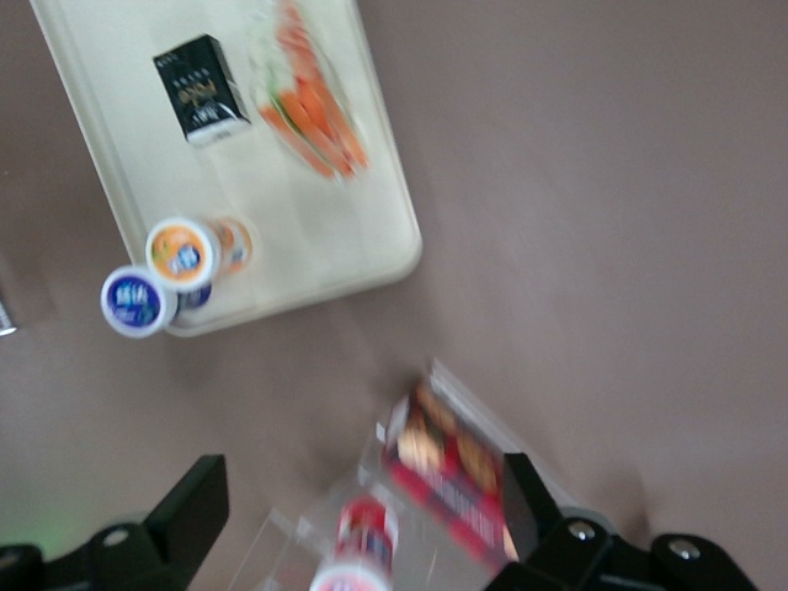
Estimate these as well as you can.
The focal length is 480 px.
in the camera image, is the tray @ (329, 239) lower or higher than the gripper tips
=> higher
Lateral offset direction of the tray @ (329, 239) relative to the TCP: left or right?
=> left
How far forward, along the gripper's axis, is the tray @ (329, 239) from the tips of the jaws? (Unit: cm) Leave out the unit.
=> 28.7
